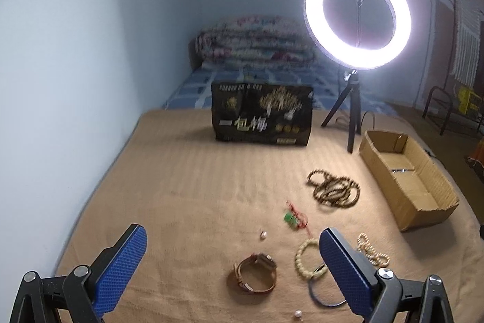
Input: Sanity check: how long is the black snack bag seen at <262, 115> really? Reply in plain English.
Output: Best guess, 23.5 centimetres.
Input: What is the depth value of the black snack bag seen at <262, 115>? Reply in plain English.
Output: Around 47.6 centimetres.
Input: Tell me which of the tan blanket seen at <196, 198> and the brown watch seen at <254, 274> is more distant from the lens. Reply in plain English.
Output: The tan blanket is deeper.
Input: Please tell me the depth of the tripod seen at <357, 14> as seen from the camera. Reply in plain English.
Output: Roughly 30.9 centimetres from the viewpoint.
